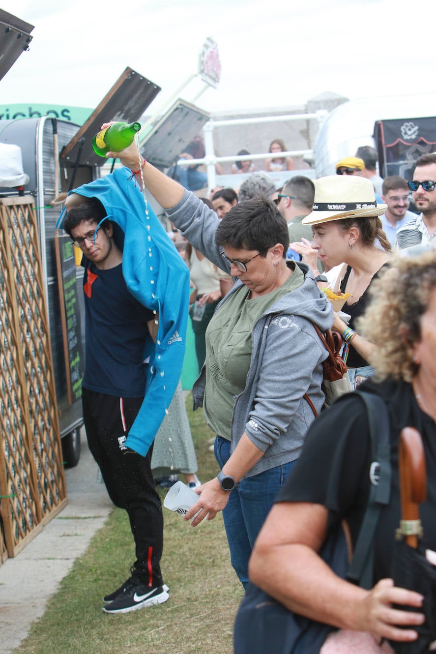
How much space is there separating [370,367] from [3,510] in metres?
2.57

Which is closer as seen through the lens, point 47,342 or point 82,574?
point 82,574

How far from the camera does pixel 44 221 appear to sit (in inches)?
219

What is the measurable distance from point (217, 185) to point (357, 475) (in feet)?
31.8

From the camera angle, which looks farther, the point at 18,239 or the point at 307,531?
the point at 18,239

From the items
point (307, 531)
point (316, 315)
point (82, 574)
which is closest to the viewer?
point (307, 531)

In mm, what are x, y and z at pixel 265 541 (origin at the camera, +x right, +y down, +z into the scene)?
(97, 441, 1507)

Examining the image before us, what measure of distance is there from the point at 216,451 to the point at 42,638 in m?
1.60

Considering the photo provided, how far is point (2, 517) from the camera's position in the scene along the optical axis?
4.53 meters

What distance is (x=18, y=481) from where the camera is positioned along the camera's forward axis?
4752 mm

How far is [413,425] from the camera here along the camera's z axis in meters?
1.47

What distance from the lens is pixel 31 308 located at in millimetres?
5187

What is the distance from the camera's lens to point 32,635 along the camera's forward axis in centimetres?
366

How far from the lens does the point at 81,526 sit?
16.9 feet

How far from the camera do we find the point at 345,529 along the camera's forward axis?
4.82 feet

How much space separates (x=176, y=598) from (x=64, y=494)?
6.05 ft

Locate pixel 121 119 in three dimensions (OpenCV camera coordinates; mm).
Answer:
(-831, -1791, 6324)

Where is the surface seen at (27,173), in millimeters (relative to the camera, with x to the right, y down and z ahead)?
(-1411, -1139, 5438)

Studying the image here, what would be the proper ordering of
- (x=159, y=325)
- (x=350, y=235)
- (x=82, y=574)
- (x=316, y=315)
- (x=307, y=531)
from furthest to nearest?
(x=82, y=574) → (x=159, y=325) → (x=350, y=235) → (x=316, y=315) → (x=307, y=531)

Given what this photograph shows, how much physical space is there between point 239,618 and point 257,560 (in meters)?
0.14

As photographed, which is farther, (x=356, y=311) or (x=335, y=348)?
(x=356, y=311)

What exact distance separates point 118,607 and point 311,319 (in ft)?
7.33

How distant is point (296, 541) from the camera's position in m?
1.47
